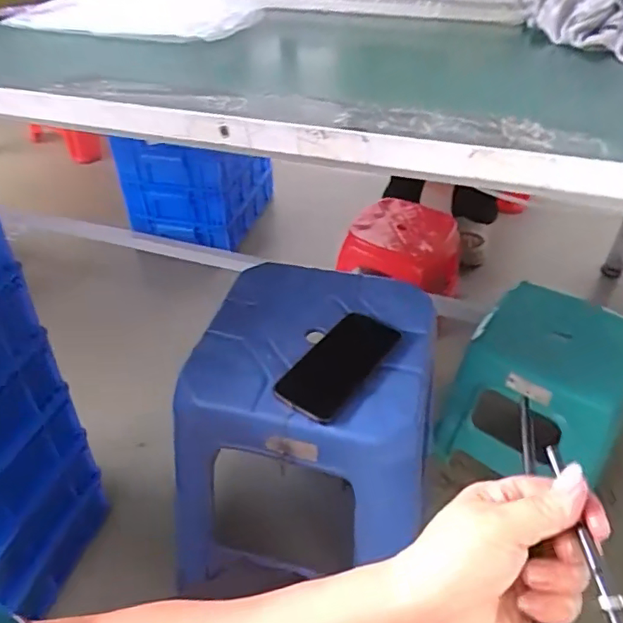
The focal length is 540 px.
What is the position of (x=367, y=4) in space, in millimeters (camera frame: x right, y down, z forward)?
(63, -343, 599)

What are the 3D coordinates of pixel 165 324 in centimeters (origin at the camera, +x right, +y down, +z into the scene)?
(-41.4, 3.7, 152.9)

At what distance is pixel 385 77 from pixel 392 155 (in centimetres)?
35.3

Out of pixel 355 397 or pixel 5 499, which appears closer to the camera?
pixel 355 397

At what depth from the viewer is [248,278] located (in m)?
0.75

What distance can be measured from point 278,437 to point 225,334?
15.6 centimetres

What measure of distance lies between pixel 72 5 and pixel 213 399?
1.665 ft

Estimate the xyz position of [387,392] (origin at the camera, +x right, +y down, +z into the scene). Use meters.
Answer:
(0.082, 0.088, 0.591)

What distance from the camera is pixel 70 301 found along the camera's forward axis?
4.930ft

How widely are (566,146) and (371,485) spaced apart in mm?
407

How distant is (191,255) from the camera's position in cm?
128.8

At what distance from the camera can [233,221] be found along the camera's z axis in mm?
1412

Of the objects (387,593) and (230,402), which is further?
(230,402)

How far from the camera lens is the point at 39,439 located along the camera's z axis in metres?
0.74

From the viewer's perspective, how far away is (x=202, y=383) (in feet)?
2.00

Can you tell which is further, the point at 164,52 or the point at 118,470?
the point at 118,470

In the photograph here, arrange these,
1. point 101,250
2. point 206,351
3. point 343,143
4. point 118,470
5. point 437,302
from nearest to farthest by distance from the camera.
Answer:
point 343,143 < point 206,351 < point 118,470 < point 437,302 < point 101,250

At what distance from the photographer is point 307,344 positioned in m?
0.67

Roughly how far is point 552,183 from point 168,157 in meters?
1.18

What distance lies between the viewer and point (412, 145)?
1.057 ft

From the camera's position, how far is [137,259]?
1471 millimetres

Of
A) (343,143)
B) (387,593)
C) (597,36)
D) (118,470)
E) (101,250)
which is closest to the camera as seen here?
(387,593)

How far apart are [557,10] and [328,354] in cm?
40.6
